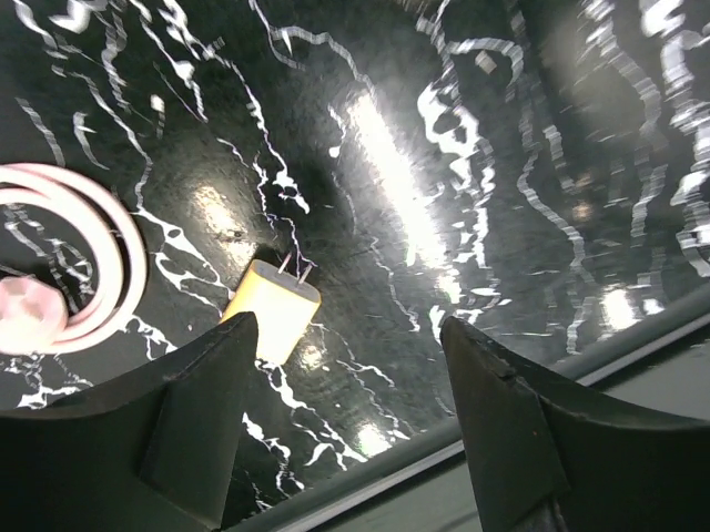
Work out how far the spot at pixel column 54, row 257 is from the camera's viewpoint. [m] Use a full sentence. From the viewpoint of this photo, the spot at pixel column 54, row 257 is 0.229 metres away.
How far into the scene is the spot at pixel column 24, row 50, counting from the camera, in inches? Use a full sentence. From the lens, the spot at pixel column 24, row 50 is about 7.7 inches away.
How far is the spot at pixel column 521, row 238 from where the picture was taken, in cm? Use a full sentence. The range from the camera to the spot at pixel column 521, row 238 is 26.2 centimetres.
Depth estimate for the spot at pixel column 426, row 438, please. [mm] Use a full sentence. The spot at pixel column 426, row 438 lies at roughly 311 millimetres from the camera.
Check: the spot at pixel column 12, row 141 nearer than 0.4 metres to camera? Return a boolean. True
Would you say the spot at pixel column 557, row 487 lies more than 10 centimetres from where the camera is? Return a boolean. False
